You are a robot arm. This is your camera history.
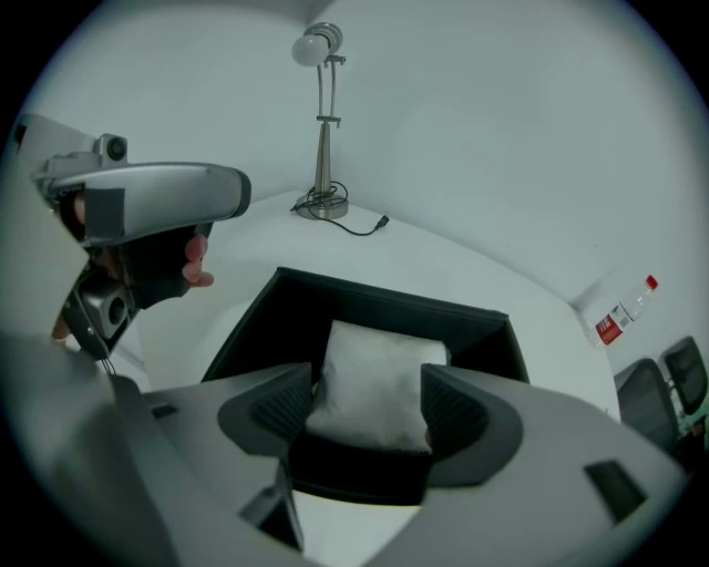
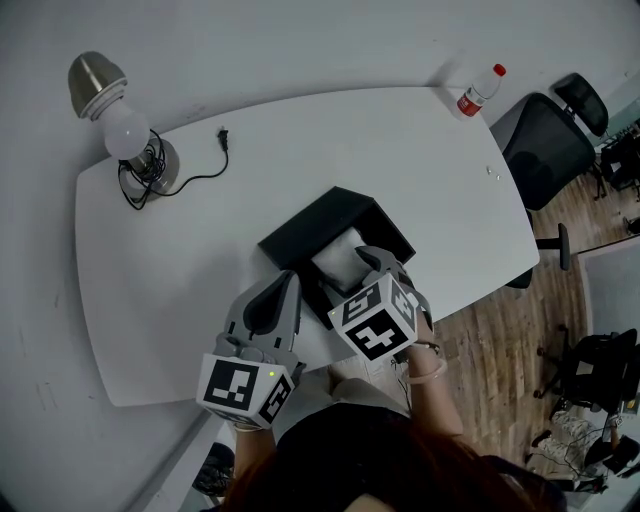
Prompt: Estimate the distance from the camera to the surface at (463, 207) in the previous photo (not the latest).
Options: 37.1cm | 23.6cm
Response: 37.1cm

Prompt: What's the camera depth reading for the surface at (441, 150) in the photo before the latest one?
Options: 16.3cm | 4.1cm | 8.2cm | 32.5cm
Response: 32.5cm

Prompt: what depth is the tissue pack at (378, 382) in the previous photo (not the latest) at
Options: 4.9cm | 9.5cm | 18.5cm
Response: 9.5cm

